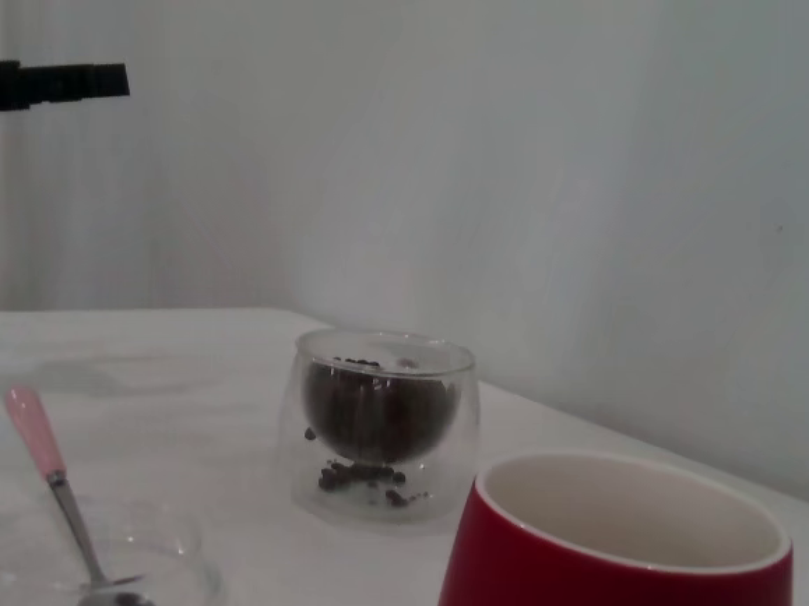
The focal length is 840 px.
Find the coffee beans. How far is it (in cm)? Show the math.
Pixel: (380, 407)
Edge pixels: (302, 394), (440, 434)
Apparent size = √((440 - 302)² + (434 - 394)²) = 144 px
Real size ≈ 6.6 cm
Depth = focal length × real size / apparent size = 840 × 6.6 / 144 = 38.5 cm
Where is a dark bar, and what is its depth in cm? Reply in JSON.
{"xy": [63, 81], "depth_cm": 48.6}
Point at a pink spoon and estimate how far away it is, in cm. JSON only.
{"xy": [64, 503], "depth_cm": 33.7}
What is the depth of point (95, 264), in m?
1.131
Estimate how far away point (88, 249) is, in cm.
113.9
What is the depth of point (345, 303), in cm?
78.4
